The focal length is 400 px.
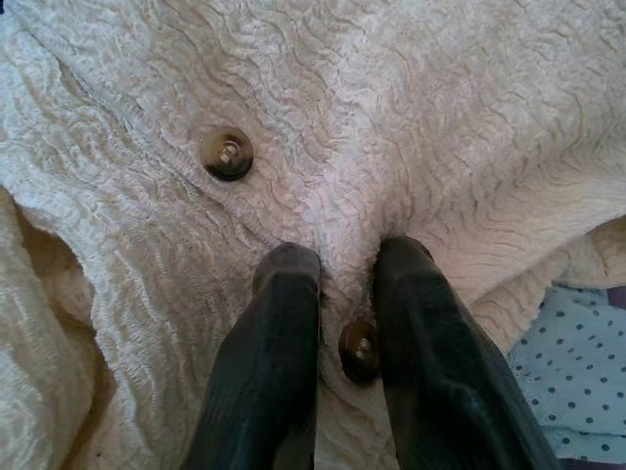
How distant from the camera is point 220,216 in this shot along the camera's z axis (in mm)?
86

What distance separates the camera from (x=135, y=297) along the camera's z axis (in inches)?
3.00

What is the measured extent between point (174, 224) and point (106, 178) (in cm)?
1.8

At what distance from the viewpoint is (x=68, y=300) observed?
3.16 inches

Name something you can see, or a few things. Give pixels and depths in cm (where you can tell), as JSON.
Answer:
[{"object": "pale blue dotted cloth", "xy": [577, 372]}, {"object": "cream cardigan", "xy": [411, 118], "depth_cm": 9.6}]

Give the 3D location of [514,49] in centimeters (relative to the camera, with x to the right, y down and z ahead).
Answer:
(5.2, -4.7, 10.1)

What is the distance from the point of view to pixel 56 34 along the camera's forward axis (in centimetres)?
8.0

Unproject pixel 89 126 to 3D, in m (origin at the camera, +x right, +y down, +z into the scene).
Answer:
(-0.048, -0.022, 0.085)

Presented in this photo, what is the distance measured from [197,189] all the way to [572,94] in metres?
0.100

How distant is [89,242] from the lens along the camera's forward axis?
7.6 cm

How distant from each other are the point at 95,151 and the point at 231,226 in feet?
0.108

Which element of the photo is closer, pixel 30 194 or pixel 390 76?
pixel 30 194

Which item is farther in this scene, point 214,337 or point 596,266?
point 596,266

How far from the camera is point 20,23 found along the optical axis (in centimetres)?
7.5

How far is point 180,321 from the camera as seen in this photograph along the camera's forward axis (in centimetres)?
8.2

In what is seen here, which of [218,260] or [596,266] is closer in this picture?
[218,260]

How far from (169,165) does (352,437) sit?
0.072 meters

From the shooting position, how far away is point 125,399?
75mm
